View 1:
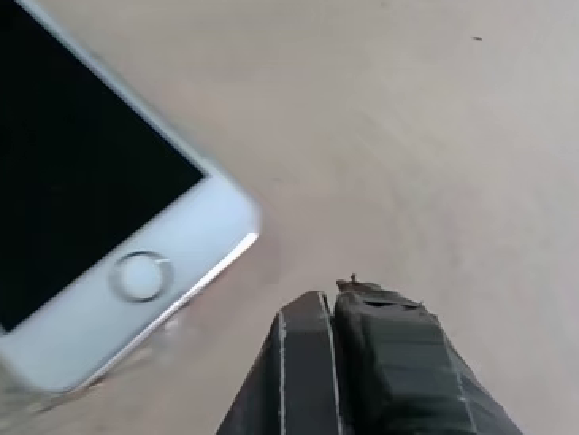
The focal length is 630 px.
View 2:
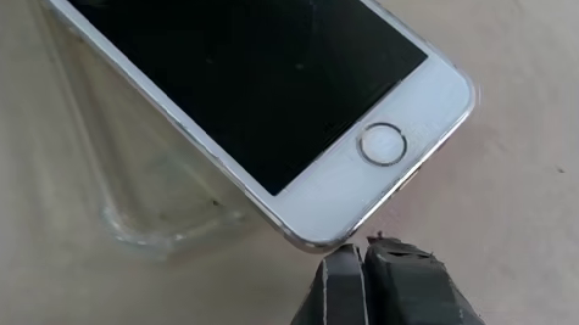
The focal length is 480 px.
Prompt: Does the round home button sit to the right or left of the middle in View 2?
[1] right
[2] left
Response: 1

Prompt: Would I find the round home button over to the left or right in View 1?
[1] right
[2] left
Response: 2

